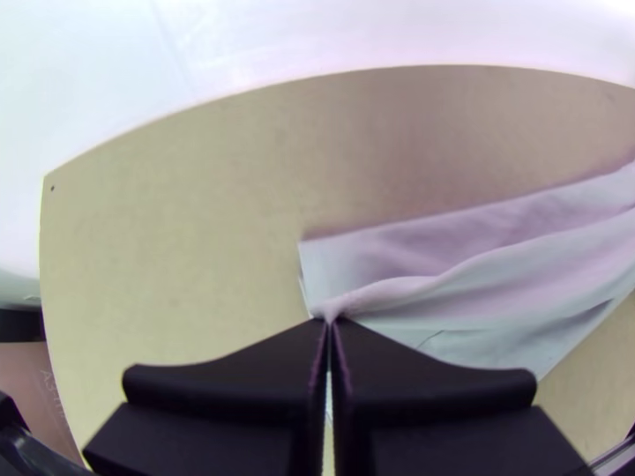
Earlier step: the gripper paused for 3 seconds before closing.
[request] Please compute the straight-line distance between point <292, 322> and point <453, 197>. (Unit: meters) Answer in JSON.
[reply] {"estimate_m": 0.177}
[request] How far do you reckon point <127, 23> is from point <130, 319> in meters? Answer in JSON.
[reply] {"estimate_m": 0.257}
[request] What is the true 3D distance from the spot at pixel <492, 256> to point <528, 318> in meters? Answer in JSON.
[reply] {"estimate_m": 0.069}
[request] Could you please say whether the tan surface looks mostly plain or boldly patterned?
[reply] Mostly plain
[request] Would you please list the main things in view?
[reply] Black gripper, pale fabric, tan surface, white background area
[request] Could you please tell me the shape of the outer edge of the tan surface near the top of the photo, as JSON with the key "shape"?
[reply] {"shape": "curved"}
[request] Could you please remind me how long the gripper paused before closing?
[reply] 3 seconds
